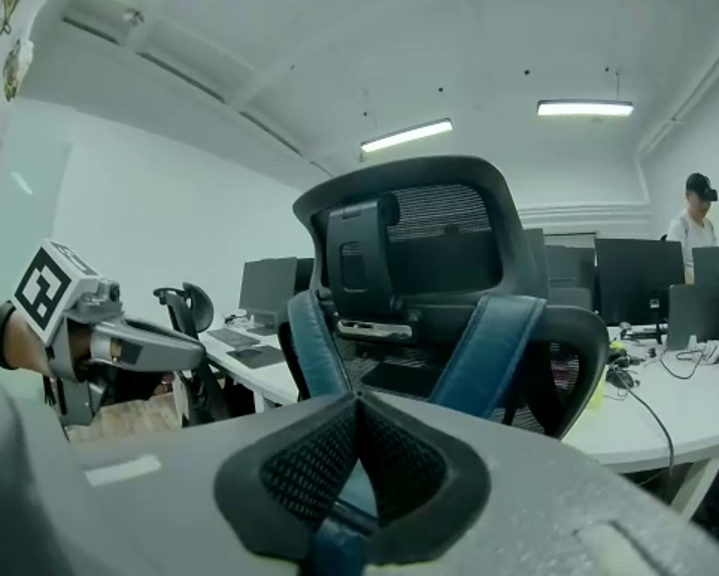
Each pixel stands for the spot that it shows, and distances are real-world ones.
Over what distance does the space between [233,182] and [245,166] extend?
0.298 m

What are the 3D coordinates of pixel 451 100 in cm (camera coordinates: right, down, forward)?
(108.2, -220.4, 208.6)

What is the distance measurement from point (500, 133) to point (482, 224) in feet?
11.435

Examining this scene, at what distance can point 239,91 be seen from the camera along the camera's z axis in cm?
182.3

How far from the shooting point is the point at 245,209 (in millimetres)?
2280

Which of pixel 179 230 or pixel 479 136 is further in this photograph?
pixel 479 136

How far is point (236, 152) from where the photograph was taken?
2.146m

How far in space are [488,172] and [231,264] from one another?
2.458 m

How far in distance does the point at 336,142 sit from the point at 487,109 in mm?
2084

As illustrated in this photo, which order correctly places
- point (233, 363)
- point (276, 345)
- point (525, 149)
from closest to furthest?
point (233, 363)
point (276, 345)
point (525, 149)

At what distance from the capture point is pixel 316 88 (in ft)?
6.644

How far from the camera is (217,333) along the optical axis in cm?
112.3

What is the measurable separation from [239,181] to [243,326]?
69.62 inches

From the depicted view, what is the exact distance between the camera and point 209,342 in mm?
950

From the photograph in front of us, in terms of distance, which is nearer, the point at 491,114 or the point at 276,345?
the point at 276,345

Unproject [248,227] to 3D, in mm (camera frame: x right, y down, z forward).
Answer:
(-1237, -670, 2317)

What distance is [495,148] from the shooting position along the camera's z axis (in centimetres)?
266.6

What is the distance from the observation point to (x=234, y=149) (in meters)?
2.125

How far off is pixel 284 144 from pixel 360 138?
108.4 centimetres

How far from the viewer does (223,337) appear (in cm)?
103.9

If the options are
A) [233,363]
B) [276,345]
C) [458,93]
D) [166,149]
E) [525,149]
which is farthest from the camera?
[525,149]

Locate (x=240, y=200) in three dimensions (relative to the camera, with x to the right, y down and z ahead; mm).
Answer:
(-1306, -958, 2225)

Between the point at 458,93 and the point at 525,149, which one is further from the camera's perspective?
the point at 525,149
